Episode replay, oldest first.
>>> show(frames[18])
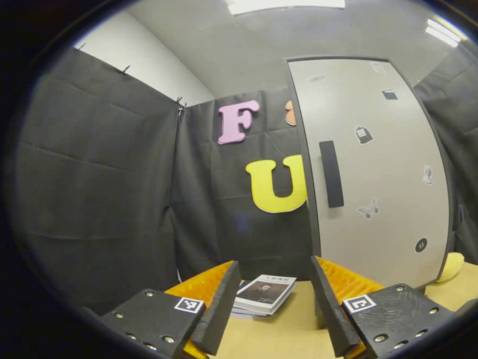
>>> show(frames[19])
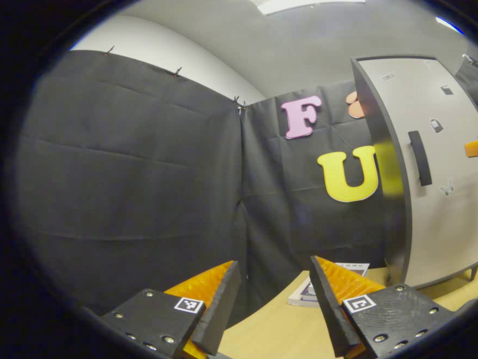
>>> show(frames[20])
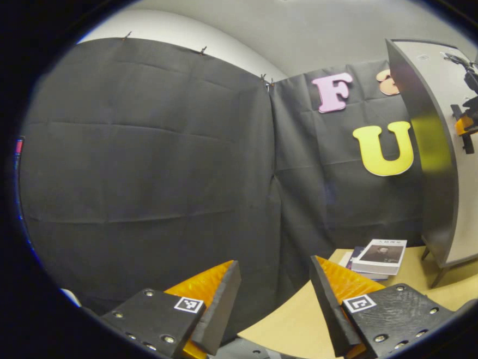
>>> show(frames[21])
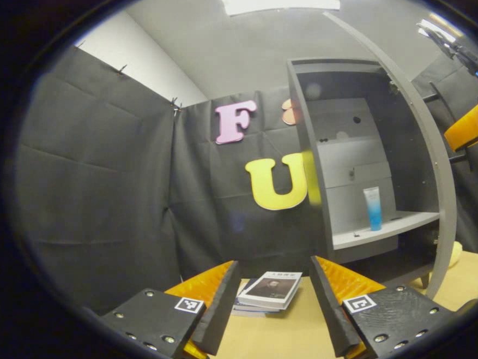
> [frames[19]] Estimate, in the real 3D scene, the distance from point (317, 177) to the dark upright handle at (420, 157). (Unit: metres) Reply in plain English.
~0.724 meters
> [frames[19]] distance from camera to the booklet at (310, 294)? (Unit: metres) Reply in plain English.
Roughly 0.504 meters.
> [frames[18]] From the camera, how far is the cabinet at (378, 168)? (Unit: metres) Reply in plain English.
Somewhere near 0.274 meters.
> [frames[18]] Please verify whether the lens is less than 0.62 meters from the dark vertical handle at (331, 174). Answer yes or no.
Yes.
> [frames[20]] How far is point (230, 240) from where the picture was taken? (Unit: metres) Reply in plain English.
I'd say 0.813 meters.
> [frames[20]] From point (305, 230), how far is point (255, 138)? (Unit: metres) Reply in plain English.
I'd say 0.727 meters.
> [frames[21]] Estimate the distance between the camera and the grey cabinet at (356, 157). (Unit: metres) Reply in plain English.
Approximately 0.612 meters.
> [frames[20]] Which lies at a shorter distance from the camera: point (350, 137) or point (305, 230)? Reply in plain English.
Point (350, 137) is nearer.
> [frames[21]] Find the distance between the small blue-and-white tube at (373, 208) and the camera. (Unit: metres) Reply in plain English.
Looks like 0.363 meters.
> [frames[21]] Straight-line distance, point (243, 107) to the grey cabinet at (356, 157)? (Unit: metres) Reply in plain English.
Around 0.835 meters, point to point.
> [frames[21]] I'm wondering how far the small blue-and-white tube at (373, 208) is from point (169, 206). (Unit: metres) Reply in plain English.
Straight line: 1.064 meters.
